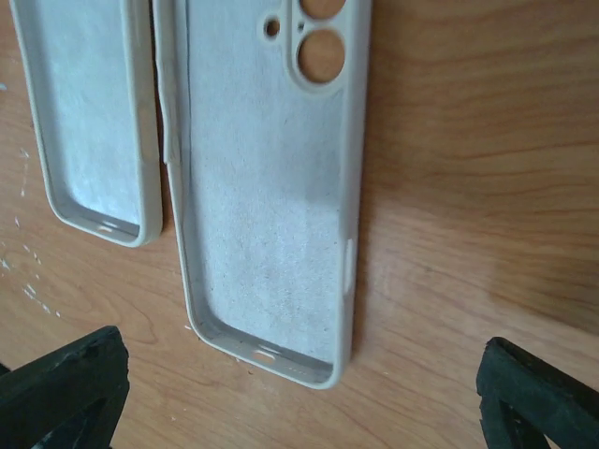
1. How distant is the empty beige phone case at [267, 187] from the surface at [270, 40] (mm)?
49
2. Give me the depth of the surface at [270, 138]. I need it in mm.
129
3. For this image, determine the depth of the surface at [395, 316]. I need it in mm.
126
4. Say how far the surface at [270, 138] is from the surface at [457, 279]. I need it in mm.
77
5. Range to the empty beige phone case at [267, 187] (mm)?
136
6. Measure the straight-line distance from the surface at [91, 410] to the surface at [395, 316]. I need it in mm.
92
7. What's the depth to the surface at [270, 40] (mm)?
117
